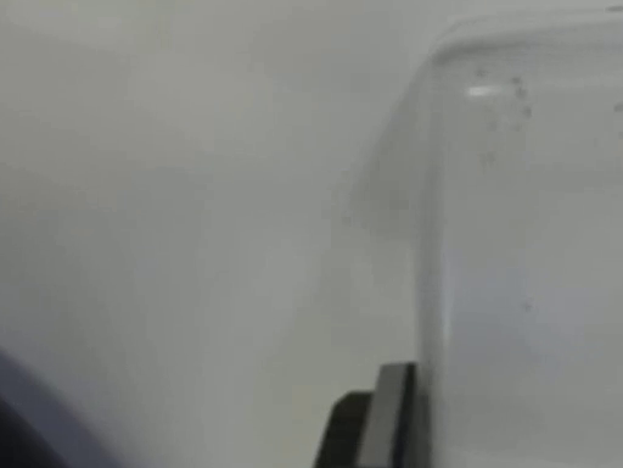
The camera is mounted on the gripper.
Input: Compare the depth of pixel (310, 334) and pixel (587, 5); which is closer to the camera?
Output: Pixel (587, 5)
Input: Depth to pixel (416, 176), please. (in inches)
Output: Approximately 7.5 inches
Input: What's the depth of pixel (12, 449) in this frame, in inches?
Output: Approximately 7.7 inches
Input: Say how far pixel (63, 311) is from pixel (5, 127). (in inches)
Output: Approximately 1.6 inches
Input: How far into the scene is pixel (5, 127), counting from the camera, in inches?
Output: Approximately 8.3 inches
